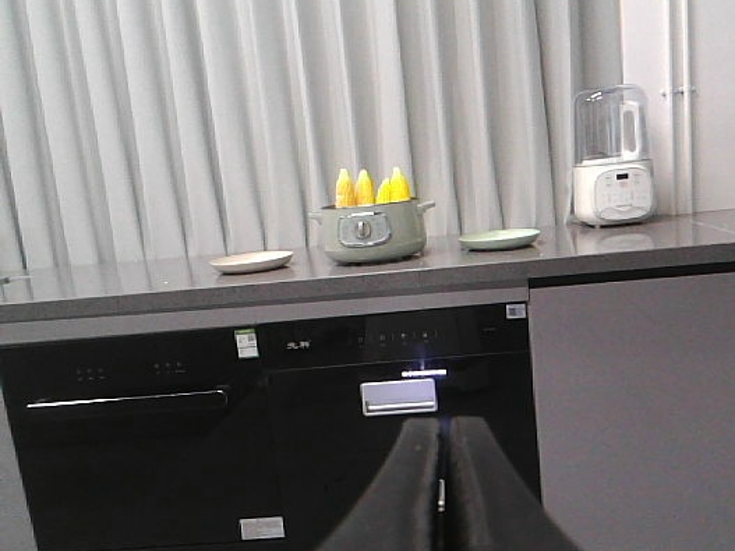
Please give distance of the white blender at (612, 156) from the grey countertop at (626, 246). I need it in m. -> roughly 0.45 metres
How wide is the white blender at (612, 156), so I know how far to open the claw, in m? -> roughly 0.20 metres
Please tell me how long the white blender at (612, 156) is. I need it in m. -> roughly 0.36 metres
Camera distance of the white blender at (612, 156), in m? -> roughly 1.84 metres
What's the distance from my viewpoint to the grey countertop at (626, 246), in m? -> roughly 1.48 metres
